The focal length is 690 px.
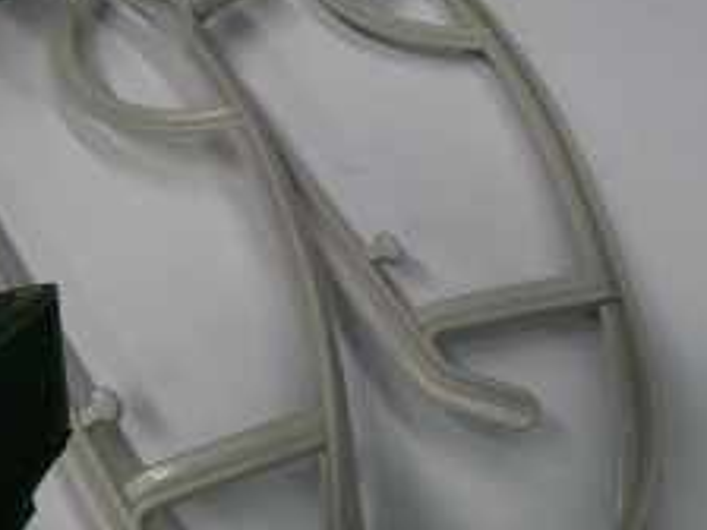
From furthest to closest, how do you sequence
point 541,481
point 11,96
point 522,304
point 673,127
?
point 11,96 > point 673,127 > point 522,304 > point 541,481

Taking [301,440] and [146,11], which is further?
[146,11]

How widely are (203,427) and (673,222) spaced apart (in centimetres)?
14.4

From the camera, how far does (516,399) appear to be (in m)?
0.163

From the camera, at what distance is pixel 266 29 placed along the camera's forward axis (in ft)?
0.847

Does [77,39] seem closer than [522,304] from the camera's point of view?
No

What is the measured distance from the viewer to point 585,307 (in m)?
0.184

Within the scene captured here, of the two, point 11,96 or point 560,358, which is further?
point 11,96

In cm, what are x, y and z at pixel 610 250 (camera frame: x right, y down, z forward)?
(7.1, -0.4, 19.3)

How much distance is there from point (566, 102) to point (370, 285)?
95mm

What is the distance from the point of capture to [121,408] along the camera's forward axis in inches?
7.11

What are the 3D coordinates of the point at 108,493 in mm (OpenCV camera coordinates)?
(-61, 57, 170)

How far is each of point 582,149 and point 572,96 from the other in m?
0.024

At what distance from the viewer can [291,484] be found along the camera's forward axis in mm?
168

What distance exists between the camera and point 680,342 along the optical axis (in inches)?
7.10

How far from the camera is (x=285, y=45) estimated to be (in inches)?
9.97

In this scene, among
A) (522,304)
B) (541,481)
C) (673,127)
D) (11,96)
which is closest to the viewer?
(541,481)

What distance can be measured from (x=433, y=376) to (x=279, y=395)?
41 millimetres

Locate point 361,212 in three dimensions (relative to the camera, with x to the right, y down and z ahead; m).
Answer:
(0.002, -0.016, 0.210)

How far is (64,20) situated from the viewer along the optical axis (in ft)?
0.882

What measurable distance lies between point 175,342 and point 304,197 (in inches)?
2.32

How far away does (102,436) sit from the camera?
17.8cm

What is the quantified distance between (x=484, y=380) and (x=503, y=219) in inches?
2.25
